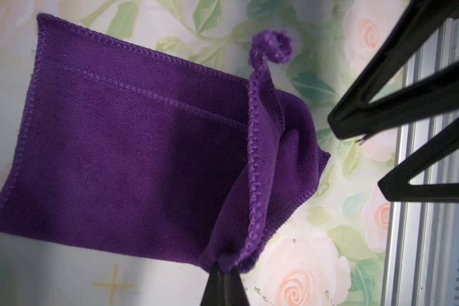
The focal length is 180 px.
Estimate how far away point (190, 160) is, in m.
0.156
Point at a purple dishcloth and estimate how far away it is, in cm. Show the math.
Pixel: (126, 156)
Endpoints: (144, 257), (183, 60)
Size in the image = sqrt((183 - 144)**2 + (257 - 60)**2) = 201 px
Actual size ~ 16.2 cm
Distance from the camera = focal length * actual size / size in the image = 180 * 16.2 / 201 = 14.5 cm
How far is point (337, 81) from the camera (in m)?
0.189
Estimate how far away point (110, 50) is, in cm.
14.6
